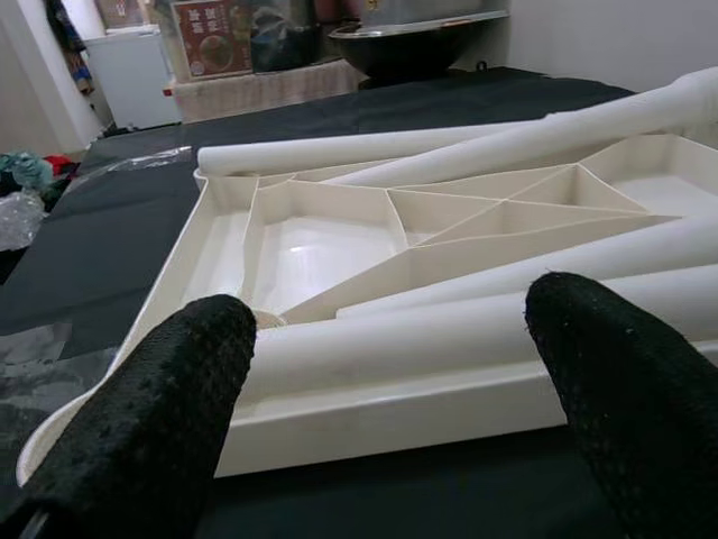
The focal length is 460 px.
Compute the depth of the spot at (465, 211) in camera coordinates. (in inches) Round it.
13 inches
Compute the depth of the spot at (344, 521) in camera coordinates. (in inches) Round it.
7 inches
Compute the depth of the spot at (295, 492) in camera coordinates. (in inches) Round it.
7 inches
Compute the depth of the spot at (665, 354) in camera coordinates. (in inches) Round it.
3 inches
